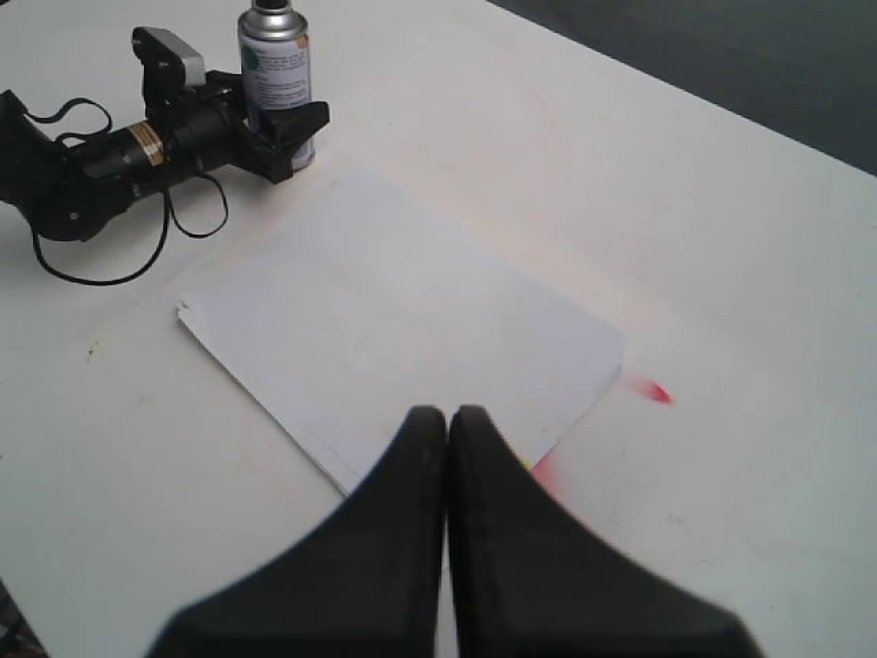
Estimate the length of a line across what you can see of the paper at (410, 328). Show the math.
Physical span ≈ 22.6 cm
Opposite edges: (297, 442), (488, 251)
Span in the image = √((488 - 297)² + (442 - 251)²) = 270 px
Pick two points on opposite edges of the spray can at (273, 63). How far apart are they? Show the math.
Physical span ≈ 5.6 cm
Opposite edges: (241, 67), (309, 60)
Span in the image = √((309 - 241)² + (67 - 60)²) = 68 px
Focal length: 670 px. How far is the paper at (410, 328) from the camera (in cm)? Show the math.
Distance from the camera = focal length · physical span / span in the image = 670 · 22.6 / 270 = 56.1 cm
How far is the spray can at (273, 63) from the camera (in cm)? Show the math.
Distance from the camera = focal length · physical span / span in the image = 670 · 5.6 / 68 = 55.2 cm
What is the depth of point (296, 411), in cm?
52.1
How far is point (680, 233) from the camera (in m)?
0.585
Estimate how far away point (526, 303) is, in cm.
55.6
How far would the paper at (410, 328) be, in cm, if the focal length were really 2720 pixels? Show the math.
Distance from the camera = focal length · physical span / span in the image = 2720 · 22.6 / 270 = 227.7 cm
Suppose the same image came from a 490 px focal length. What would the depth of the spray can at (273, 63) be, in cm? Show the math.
Distance from the camera = focal length · physical span / span in the image = 490 · 5.6 / 68 = 40.4 cm
